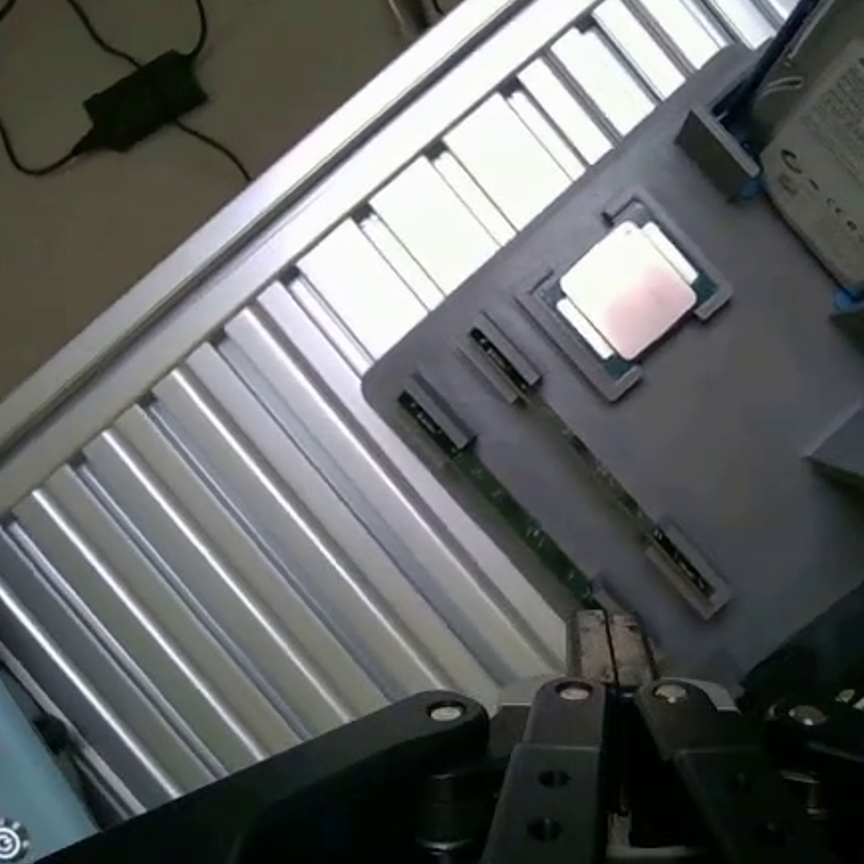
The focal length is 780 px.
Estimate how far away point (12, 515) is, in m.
0.34
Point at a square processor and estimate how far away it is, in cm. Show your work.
Location: (632, 288)
Edge pixels: (590, 325), (674, 248)
Apparent size = sqrt((674 - 590)^2 + (325 - 248)^2) = 114 px
Actual size: about 4.4 cm
Distance from the camera = focal length * actual size / apparent size = 780 * 4.4 / 114 = 30.1 cm
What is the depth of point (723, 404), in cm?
31.2
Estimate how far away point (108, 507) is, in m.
0.34
